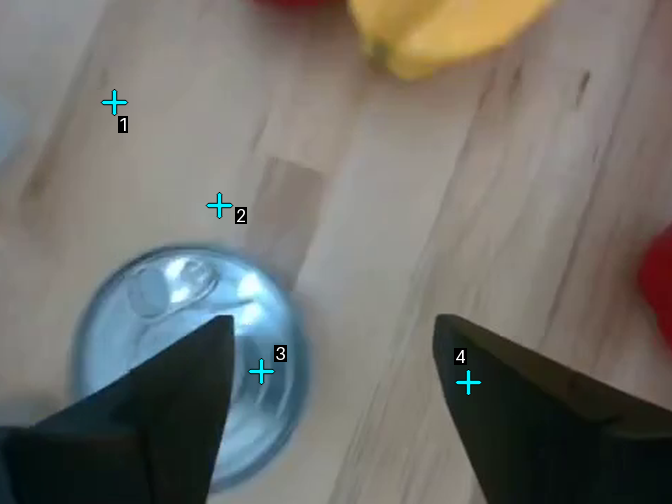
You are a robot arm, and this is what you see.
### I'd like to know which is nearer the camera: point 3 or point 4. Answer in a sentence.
Point 4 is closer.

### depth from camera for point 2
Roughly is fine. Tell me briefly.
Roughly 8 inches from the viewpoint.

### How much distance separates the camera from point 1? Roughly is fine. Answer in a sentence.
I'd estimate 8 inches.

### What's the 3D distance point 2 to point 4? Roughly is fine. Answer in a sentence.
They're about 5 inches apart.

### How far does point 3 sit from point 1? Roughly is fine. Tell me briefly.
Roughly 5 inches.

